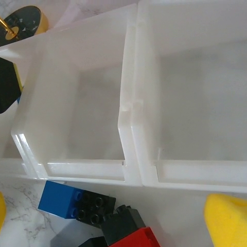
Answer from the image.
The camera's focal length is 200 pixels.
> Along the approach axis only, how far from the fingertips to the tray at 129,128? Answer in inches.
The tray at 129,128 is 3.1 in ahead.
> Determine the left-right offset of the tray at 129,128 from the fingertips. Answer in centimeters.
Probably 2.0 cm right.
